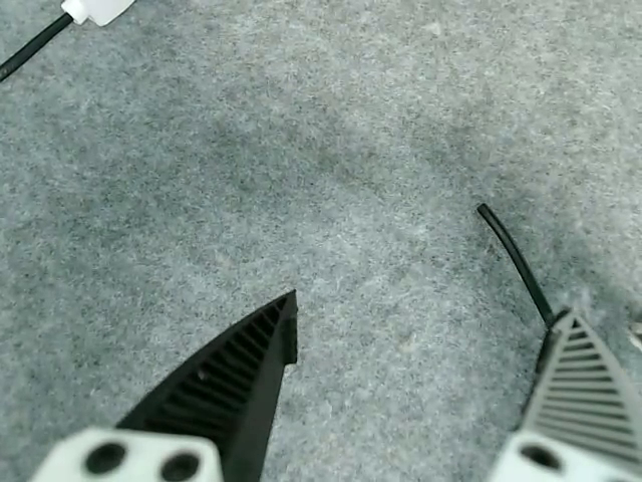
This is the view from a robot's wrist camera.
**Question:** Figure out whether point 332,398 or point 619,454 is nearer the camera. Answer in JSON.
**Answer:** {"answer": "point 619,454"}

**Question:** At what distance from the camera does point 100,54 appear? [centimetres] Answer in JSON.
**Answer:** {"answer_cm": 22.9}

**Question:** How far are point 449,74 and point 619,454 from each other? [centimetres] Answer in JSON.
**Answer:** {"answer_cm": 20.9}

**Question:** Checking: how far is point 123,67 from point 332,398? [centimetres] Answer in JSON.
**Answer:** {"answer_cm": 18.9}

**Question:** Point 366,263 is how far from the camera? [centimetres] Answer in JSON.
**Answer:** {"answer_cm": 21.5}

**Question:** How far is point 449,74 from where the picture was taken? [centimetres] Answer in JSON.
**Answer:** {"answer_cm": 24.0}

